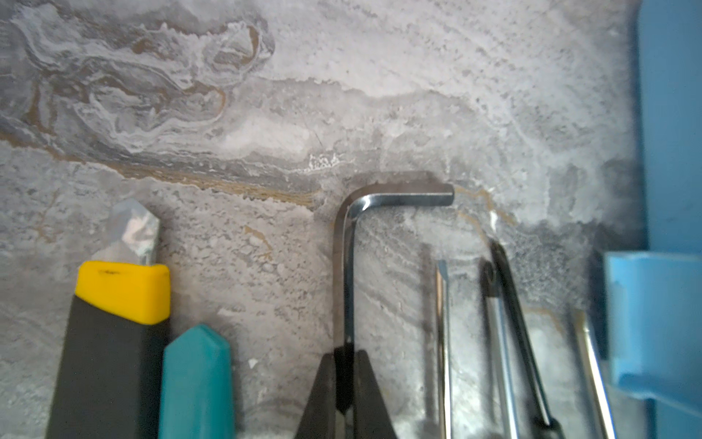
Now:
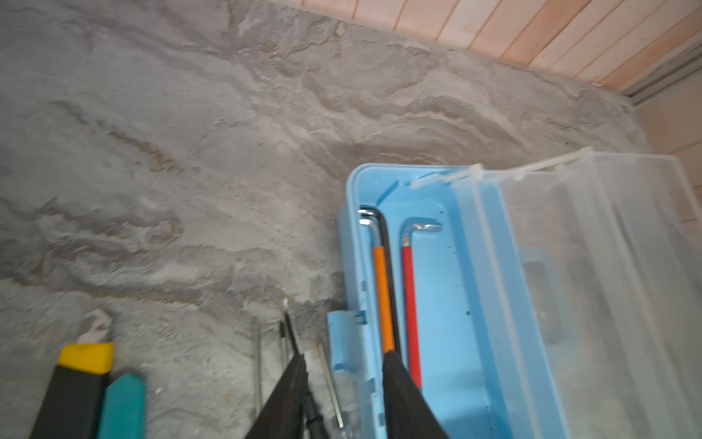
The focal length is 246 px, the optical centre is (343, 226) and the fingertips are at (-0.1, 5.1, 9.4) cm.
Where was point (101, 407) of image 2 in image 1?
[161, 378]
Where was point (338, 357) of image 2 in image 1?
[631, 361]
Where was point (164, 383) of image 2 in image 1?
[261, 351]
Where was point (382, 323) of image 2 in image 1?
out of view
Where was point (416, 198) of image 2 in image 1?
out of view
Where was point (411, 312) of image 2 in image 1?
out of view
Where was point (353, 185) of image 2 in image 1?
out of view
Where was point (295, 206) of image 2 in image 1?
out of view
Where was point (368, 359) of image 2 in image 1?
out of view
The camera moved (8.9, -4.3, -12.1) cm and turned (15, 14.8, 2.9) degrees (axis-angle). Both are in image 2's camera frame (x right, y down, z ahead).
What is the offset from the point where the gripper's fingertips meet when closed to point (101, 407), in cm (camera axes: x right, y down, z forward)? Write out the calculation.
In image 1: (161, 378)
Lens distortion: small
With the camera's turn undone = (161, 378) rotated by (-15, -14.8, -2.9) degrees = (-38, 590)
Parallax in y = 590 - 407 = 183 px
Pixels from centre = 590 - 226 = 364 px
Depth = (focal length * move down - pixels from centre * move ahead) / parallax = (246 * (-4.3) - 364 * (-12.1)) / 183 = (-1057.8 - (-4404.4)) / 183 = 3346.6 / 183 = 18.3 cm
Right of the camera ≈ -18.1 cm
Down from the camera ≈ 12.6 cm
Offset = (right, down, depth) - fingertips = (-18.1, 12.6, 18.3) - (-0.1, 5.1, 9.4) = (-18.0, 7.5, 8.9) cm
Between the fingers? no
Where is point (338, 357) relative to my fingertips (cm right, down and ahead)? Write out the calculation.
In image 1: (631, 361)
Lens distortion: small
With the camera's turn undone = (631, 361) rotated by (-15, -14.8, -2.9) degrees = (551, 399)
Parallax in x = 551 - 338 = 213 px
Pixels from centre = 551 - 343 = 208 px
Depth = (focal length * move right - pixels from centre * move ahead) / parallax = (246 * 8.9 - 208 * (-12.1)) / 213 = (2189.4 - (-2516.8)) / 213 = 4706.2 / 213 = 22.1 cm
Right of the camera ≈ -0.5 cm
Down from the camera ≈ 11.0 cm
Offset = (right, down, depth) - fingertips = (-0.5, 11.0, 22.1) - (-0.1, 5.1, 9.4) = (-0.4, 5.9, 12.7) cm
Between the fingers? no
